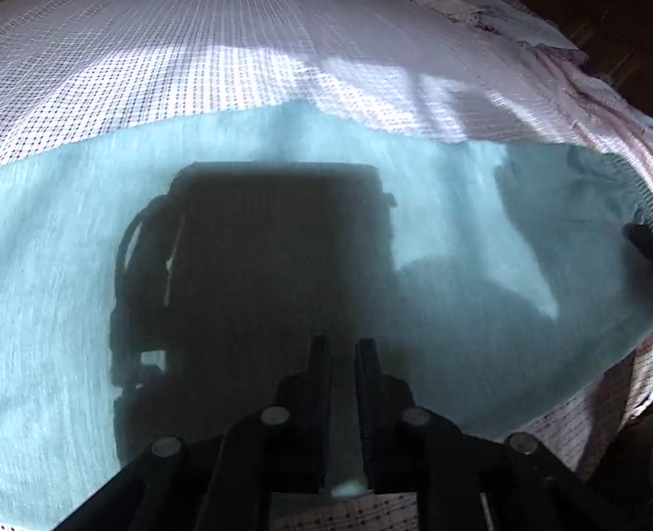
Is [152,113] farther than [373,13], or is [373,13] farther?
[373,13]

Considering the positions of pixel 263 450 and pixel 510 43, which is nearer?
pixel 263 450

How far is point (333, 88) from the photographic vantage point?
300mm

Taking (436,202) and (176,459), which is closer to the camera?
(176,459)

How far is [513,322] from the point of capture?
0.179 meters

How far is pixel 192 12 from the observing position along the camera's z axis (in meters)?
0.393

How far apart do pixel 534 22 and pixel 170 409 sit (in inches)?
70.73

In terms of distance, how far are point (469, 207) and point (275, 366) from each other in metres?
0.151

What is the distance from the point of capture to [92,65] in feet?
0.817

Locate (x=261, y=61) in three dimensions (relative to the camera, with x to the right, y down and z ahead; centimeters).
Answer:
(-6.8, -20.5, 30.7)

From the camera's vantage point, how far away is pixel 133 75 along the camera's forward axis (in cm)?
24.7

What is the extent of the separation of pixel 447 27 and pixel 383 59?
573 millimetres

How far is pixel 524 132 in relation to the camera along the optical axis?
378mm

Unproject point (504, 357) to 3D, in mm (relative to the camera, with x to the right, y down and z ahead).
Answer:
(97, 51, 169)

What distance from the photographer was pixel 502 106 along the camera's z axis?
0.417 meters

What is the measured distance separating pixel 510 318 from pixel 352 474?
125mm

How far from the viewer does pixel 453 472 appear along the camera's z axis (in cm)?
5.9

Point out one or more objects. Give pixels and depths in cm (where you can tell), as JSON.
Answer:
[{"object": "pants", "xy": [39, 266]}, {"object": "bed", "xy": [216, 15], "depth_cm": 39.5}]
